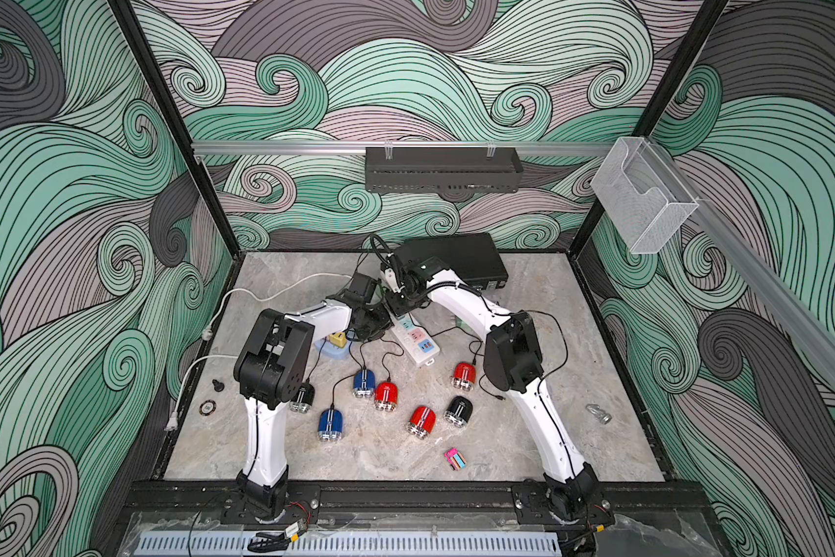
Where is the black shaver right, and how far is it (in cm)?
(459, 410), 85.2 cm
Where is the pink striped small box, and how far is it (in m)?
(457, 461), 0.777 m
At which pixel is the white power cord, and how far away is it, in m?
(206, 334), 1.060 m
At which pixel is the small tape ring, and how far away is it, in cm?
(207, 407), 88.6 cm
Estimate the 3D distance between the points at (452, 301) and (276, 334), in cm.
33.1
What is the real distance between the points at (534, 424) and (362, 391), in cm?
40.3
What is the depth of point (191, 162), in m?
0.986
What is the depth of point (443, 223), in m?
1.207
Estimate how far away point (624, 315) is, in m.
1.031
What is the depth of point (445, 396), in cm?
90.7
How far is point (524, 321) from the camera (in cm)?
62.2
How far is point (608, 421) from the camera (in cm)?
85.0
